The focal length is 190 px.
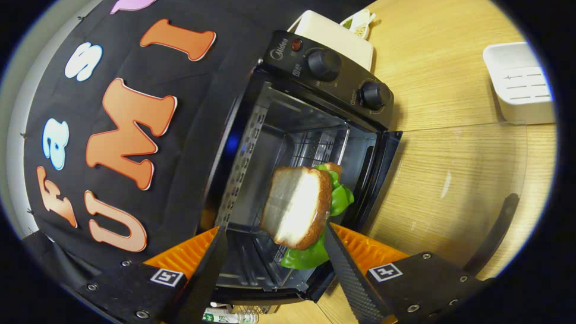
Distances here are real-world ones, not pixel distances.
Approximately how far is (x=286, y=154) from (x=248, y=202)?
0.125 meters

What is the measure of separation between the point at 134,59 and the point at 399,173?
817 mm

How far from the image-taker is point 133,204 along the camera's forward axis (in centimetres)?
50.8

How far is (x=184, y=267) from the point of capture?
8.2 centimetres

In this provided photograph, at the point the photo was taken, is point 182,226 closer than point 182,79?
No

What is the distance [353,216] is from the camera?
0.196m

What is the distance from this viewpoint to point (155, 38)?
0.433 m

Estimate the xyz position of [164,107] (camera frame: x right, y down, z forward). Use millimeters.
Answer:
(-389, -192, 503)

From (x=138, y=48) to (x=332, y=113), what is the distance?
2.433ft

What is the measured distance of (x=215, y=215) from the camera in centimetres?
13.8

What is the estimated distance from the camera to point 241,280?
175 mm

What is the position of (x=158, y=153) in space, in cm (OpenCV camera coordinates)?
(-40.9, -2.6, 51.9)

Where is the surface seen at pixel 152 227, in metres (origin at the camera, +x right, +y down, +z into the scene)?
(-0.484, 0.290, 0.545)

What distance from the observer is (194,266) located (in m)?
0.085

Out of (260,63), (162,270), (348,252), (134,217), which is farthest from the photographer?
(134,217)

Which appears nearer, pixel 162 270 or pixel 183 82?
pixel 162 270

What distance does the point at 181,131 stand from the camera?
53.4 centimetres

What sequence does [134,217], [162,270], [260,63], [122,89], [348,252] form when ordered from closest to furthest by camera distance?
[162,270] < [348,252] < [260,63] < [122,89] < [134,217]

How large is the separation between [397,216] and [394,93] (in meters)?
0.186

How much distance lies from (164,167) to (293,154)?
1.455 ft

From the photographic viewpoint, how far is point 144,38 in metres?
0.415

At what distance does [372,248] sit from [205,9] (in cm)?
89.4
